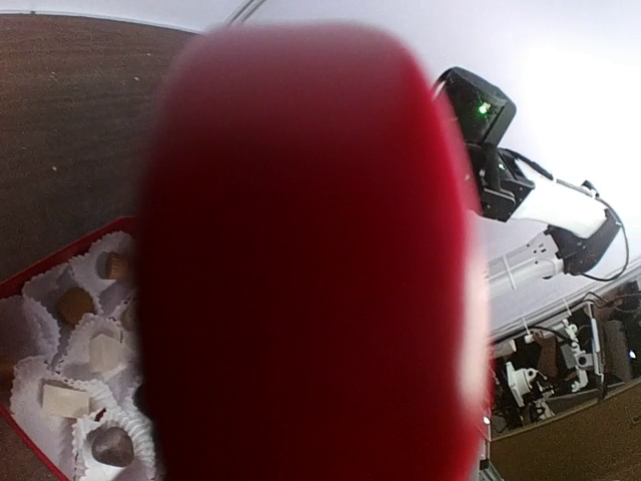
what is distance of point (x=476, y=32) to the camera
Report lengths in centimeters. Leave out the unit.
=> 54.7
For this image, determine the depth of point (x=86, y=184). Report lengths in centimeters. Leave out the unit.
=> 27.9
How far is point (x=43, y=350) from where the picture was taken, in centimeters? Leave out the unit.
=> 17.3
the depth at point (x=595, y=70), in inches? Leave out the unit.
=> 18.7
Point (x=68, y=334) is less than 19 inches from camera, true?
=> yes
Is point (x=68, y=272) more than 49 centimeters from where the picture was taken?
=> no
